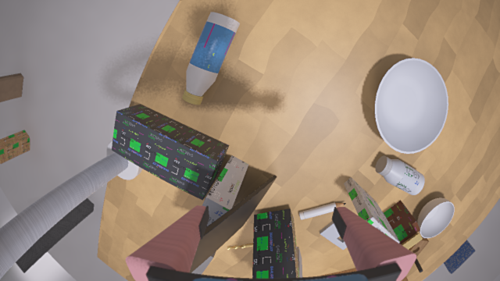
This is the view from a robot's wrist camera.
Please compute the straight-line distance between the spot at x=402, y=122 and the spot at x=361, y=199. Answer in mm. About 145 mm
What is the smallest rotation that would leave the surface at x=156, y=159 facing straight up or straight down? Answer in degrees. About 0°
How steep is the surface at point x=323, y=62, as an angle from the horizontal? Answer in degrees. About 0°
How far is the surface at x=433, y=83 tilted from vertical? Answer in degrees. About 34°
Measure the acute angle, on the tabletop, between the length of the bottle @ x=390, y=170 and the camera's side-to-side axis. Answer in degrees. About 23°
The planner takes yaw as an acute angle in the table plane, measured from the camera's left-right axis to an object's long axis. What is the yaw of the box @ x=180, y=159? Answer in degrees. About 23°
